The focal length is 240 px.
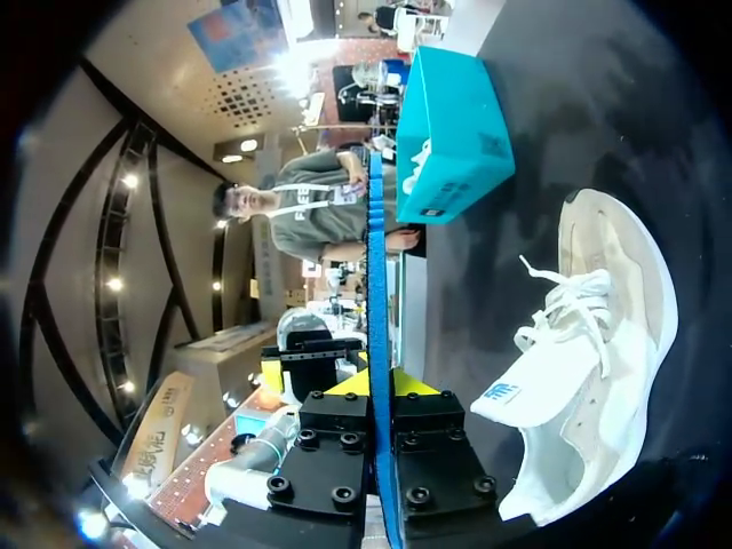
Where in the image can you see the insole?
[374,263]

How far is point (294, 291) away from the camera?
22.070 feet

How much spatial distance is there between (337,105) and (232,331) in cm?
691.1

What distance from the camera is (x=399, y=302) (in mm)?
1377

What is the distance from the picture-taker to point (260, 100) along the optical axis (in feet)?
13.24

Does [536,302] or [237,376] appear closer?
[536,302]

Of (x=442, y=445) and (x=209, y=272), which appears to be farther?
(x=209, y=272)

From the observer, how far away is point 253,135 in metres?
4.89

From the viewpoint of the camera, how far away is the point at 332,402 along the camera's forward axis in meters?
0.08

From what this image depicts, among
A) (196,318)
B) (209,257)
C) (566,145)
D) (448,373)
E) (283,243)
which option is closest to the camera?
(566,145)

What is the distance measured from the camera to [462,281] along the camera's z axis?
546 mm

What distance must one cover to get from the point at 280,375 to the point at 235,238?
7172 mm

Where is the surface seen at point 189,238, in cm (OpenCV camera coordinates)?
(-461.6, -102.4, 432.2)

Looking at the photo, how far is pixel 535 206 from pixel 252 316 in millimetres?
7923

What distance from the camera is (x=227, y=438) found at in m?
2.62

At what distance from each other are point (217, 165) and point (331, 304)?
6410 millimetres

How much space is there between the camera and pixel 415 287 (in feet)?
4.41

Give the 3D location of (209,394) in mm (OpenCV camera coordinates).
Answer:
(-3422, 2235, 3475)
